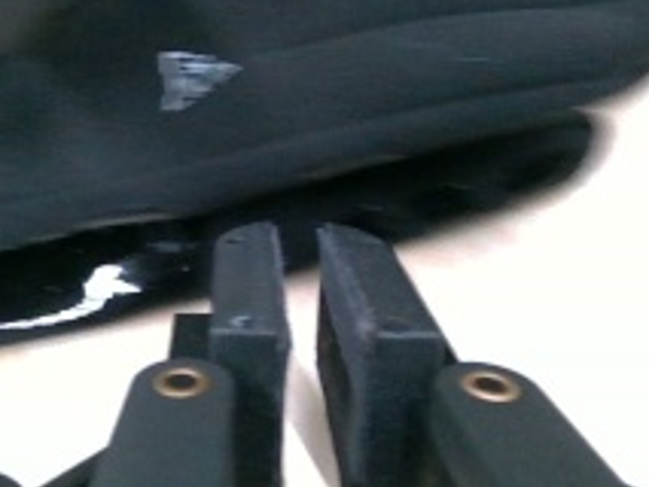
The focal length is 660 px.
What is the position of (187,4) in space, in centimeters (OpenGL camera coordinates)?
(-2.6, 4.5, -12.1)

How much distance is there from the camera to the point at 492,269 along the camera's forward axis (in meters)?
0.13

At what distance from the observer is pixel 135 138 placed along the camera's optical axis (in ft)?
0.35

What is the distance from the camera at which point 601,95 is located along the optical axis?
0.393 feet

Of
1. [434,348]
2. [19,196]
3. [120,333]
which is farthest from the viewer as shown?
[120,333]

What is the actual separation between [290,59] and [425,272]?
0.147 ft

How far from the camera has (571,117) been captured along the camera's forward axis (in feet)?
0.41

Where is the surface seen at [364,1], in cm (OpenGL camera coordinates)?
(0.7, 4.5, -12.5)

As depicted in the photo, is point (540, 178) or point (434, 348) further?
point (540, 178)

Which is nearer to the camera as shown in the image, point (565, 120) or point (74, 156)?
point (74, 156)

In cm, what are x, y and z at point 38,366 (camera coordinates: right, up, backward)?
(-5.3, -2.3, -11.7)

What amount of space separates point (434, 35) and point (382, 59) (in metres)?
0.01

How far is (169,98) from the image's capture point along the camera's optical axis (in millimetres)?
109

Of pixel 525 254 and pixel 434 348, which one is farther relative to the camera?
pixel 525 254

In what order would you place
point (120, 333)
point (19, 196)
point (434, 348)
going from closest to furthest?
1. point (434, 348)
2. point (19, 196)
3. point (120, 333)

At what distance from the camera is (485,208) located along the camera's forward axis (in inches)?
5.03

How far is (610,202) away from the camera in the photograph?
142 mm

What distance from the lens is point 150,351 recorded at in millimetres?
117

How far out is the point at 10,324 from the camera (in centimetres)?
11.3

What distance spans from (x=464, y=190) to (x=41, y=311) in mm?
80

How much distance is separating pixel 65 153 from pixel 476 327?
3.07 inches

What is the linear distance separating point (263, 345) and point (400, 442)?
19mm

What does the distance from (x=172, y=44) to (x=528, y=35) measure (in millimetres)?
62
